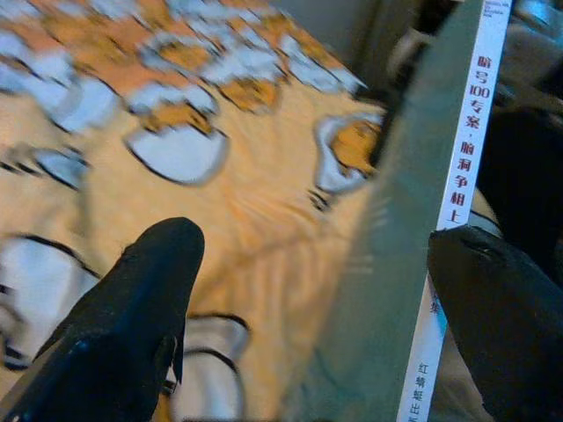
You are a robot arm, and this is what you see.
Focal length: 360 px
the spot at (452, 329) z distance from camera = 3.3 inches
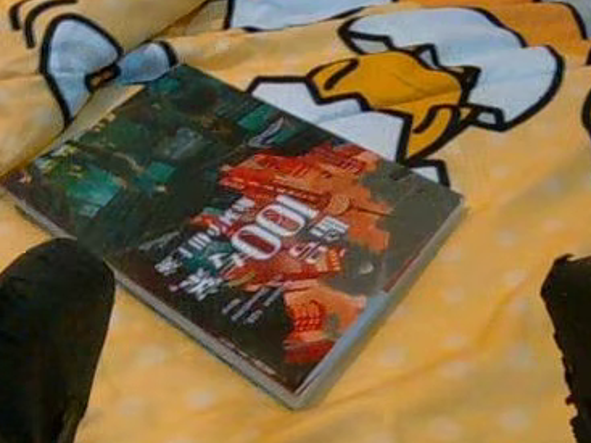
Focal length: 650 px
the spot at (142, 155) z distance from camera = 14.1 inches
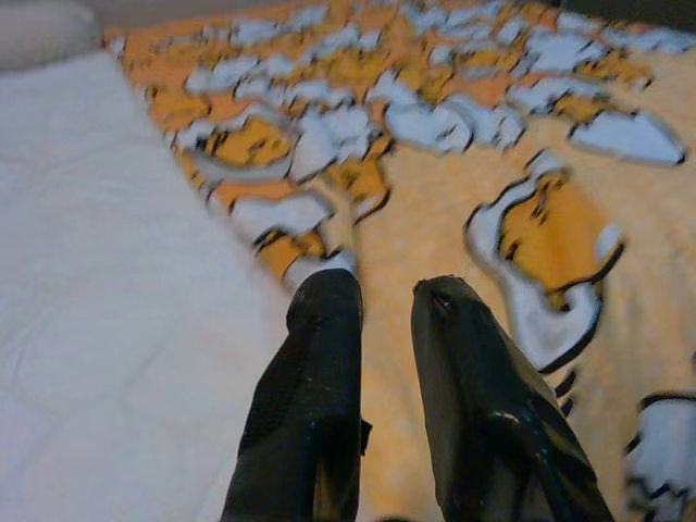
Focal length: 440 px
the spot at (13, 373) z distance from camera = 13.1 inches
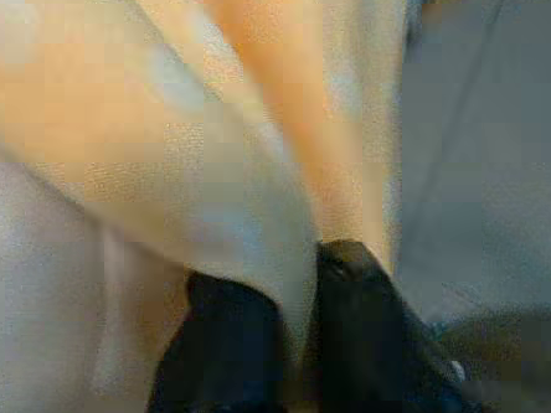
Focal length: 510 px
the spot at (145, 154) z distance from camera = 2.6 inches
